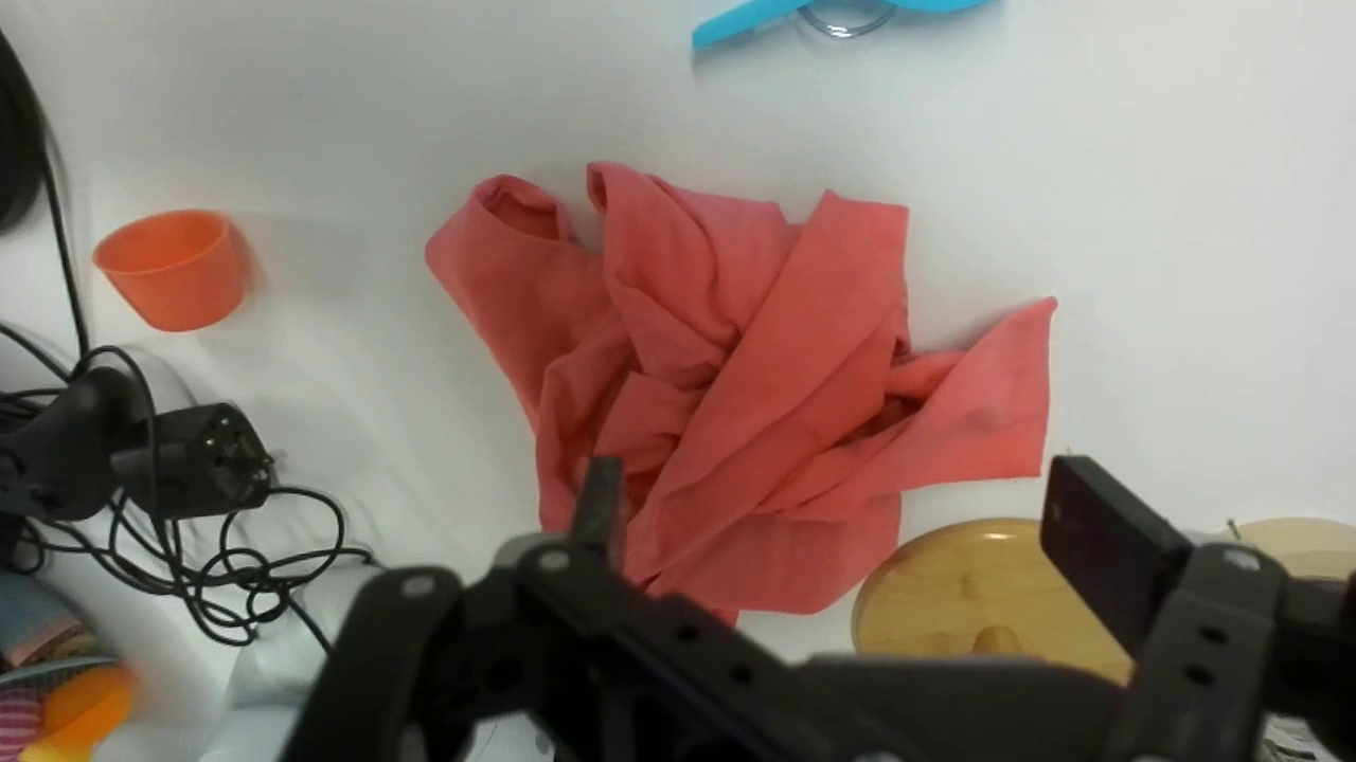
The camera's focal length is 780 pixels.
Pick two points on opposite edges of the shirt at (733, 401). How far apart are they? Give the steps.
Actual size ≈ 26.7 cm
Endpoints: (503, 371), (1045, 442)
Apparent size = √((1045 - 503)² + (442 - 371)²) = 547 px
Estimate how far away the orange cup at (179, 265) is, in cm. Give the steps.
Actual size ≈ 6.1 cm
Endpoints: (130, 306), (233, 222)
Apparent size = √((233 - 130)² + (306 - 222)²) = 133 px
Distance = focal length · actual size / apparent size = 780 · 6.1 / 133 = 35.8 cm
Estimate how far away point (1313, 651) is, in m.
0.11
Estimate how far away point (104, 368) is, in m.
0.45
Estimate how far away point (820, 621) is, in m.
0.50
